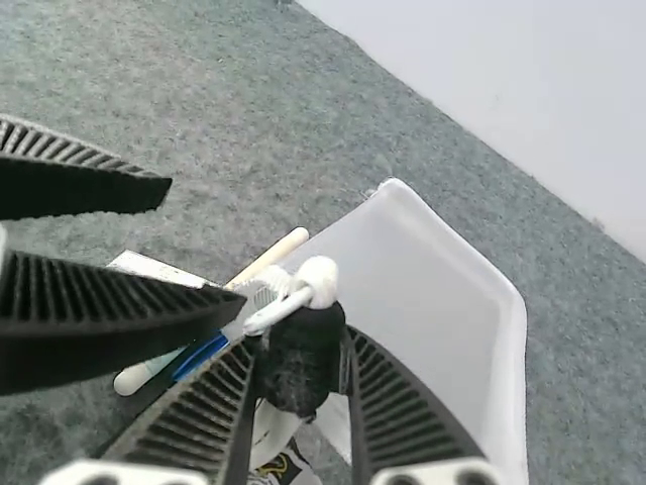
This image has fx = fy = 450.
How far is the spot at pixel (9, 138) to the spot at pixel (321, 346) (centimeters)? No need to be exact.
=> 10 centimetres
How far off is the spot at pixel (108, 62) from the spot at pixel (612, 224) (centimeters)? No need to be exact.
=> 44 centimetres
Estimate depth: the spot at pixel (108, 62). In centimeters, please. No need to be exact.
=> 35 centimetres
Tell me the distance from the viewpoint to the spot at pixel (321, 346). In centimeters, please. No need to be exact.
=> 12 centimetres
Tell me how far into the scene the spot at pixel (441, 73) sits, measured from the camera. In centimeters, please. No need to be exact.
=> 44 centimetres
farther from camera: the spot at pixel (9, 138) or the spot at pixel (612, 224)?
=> The spot at pixel (612, 224)
